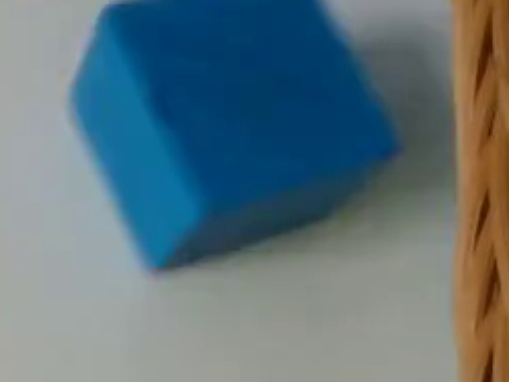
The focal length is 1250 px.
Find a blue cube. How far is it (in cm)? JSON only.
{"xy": [232, 118], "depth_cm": 27.4}
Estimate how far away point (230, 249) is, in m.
0.32
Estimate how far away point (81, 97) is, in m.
0.31
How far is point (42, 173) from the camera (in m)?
0.31
